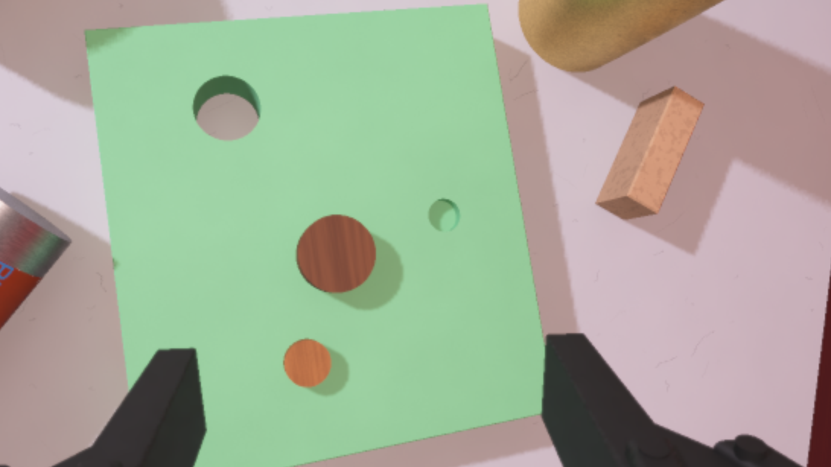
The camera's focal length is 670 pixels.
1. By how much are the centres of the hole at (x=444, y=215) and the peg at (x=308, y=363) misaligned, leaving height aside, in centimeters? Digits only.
8
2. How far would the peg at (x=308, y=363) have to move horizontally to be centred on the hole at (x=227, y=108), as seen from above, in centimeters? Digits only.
10
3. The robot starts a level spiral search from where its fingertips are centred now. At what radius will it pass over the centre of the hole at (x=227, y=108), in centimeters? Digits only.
9
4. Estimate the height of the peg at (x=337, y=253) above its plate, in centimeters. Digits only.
1
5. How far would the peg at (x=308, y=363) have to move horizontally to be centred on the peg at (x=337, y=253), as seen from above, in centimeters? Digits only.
4
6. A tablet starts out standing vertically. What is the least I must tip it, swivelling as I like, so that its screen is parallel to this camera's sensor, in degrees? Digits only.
74
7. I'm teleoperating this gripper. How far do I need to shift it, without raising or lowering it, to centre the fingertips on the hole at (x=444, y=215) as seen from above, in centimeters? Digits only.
7
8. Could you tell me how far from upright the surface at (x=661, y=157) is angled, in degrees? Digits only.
90
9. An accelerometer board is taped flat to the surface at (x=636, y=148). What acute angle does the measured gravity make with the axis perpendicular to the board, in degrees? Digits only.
90
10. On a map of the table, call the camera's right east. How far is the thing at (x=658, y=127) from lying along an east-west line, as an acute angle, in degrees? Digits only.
63
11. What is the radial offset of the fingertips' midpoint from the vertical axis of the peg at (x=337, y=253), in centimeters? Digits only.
3
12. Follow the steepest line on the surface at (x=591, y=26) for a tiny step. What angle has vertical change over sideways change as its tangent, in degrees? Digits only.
88
